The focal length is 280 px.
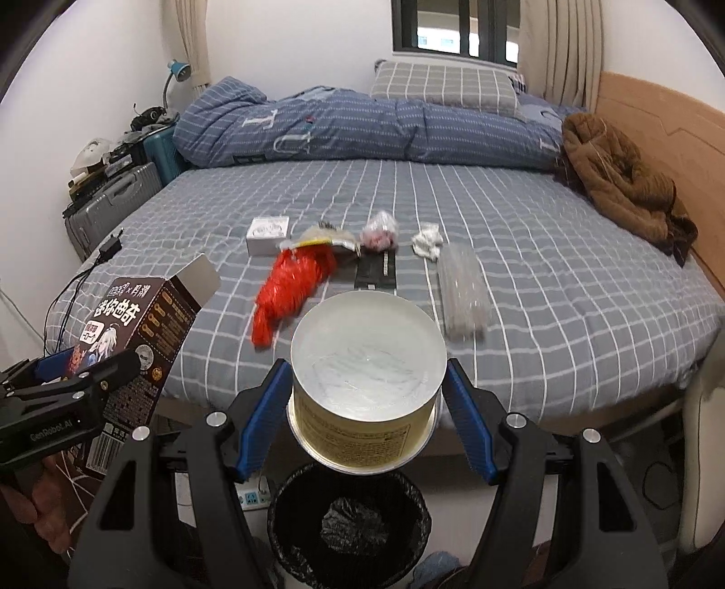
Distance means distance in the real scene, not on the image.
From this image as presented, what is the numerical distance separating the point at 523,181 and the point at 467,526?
1085 millimetres

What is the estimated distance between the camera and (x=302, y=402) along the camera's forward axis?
0.354 feet

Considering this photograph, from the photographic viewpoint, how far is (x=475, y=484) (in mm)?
593

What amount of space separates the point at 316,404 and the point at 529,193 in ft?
2.868

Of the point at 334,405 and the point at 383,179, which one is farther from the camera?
the point at 383,179

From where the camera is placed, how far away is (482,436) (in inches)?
2.63

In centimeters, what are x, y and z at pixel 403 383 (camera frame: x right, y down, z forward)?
(1.3, 3.4, 10.5)

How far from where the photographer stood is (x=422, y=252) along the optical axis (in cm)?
44.9

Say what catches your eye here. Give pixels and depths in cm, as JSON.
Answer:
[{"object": "checked bed", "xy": [566, 271], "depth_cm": 41.8}, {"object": "black-lined trash bin", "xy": [349, 525], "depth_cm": 50.5}]

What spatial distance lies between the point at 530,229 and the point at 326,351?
578 mm

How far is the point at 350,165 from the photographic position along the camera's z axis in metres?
0.868

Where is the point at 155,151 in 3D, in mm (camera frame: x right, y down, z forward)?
(-945, -637, 840)

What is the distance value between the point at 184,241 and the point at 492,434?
2.169 feet

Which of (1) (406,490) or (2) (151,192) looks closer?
(1) (406,490)

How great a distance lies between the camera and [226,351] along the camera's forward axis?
1.047ft

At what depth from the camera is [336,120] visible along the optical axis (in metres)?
0.816

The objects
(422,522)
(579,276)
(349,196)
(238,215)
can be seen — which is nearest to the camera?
(422,522)

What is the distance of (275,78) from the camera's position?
1043mm
